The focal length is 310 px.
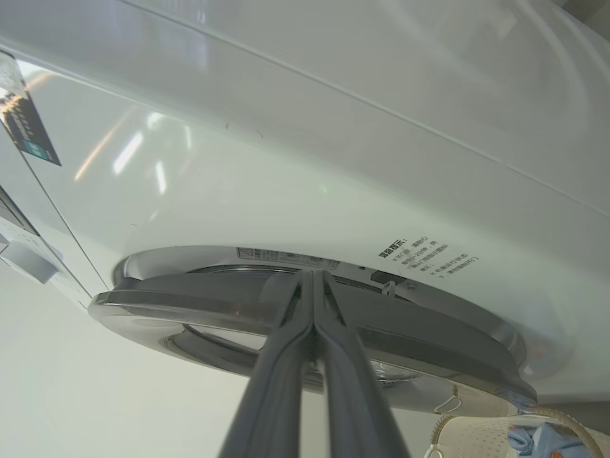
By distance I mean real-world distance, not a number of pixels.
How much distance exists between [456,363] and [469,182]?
0.11 meters

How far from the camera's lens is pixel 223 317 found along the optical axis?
18.9 centimetres

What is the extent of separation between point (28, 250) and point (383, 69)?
37.1cm

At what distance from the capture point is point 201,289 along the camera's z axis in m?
0.21

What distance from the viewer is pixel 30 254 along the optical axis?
0.31 metres

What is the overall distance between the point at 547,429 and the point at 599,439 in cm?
7.9

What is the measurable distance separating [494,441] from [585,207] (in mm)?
480

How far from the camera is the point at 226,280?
0.21 meters

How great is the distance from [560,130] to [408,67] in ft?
0.44

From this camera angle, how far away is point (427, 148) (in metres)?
0.19

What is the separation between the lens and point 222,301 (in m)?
0.20

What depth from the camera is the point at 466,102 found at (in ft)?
0.72

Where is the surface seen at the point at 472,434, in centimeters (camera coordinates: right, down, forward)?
(27.7, 34.1, 51.9)

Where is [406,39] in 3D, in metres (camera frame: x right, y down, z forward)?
(0.074, -0.140, 0.231)

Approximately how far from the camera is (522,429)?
464 mm

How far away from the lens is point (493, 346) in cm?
22.6

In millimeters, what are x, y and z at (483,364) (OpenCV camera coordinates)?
(118, 90, 209)

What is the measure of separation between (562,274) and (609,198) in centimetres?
11.2
